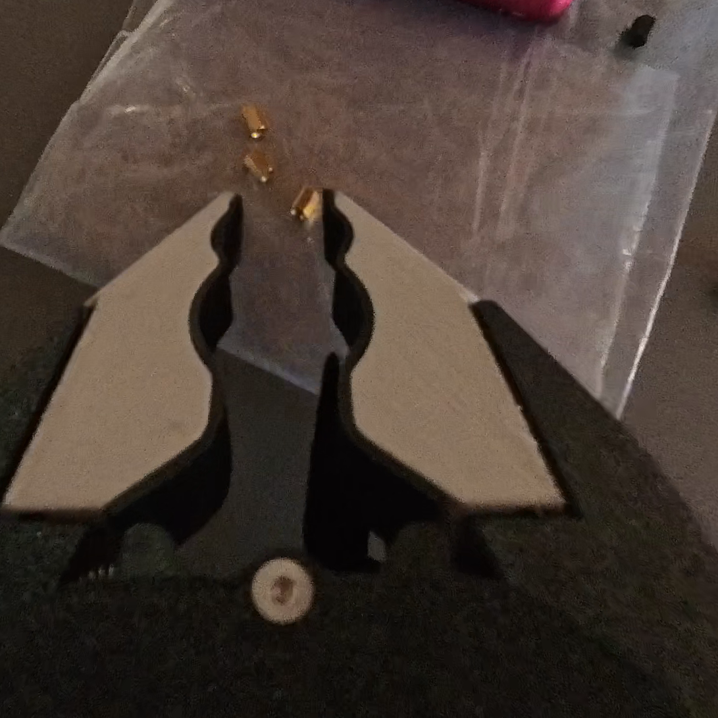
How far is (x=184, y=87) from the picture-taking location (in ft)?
0.49

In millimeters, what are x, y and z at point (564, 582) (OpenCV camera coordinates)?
(20, 22, 65)

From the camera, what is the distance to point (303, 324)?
0.492 feet

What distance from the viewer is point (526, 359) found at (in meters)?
0.09

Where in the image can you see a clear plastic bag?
(443, 139)

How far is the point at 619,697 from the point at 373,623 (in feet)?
0.07

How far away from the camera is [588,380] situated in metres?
0.15

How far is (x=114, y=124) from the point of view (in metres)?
0.14

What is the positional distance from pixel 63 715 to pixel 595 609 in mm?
51

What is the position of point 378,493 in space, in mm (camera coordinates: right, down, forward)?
(2, 17, 77)

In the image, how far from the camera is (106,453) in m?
0.07

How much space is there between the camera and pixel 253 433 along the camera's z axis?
0.15 metres

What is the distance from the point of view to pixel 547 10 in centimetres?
15.2
